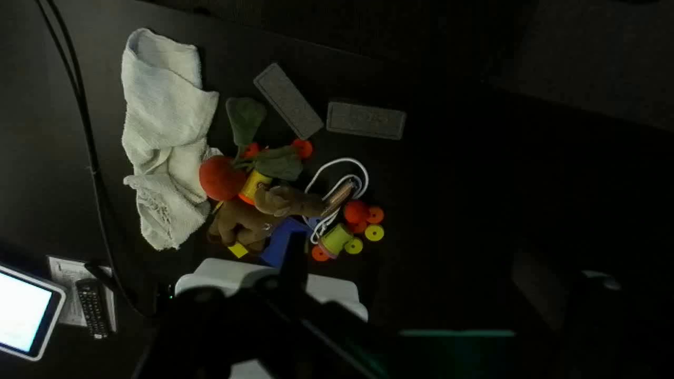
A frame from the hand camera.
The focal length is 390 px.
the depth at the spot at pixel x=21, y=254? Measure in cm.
82.8cm.
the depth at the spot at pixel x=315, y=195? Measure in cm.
69.8cm.
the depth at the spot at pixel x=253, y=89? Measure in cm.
63.1cm.
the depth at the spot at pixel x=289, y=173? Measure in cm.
66.5cm.
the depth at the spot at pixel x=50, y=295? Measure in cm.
83.4cm.
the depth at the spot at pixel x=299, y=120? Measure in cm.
63.4cm.
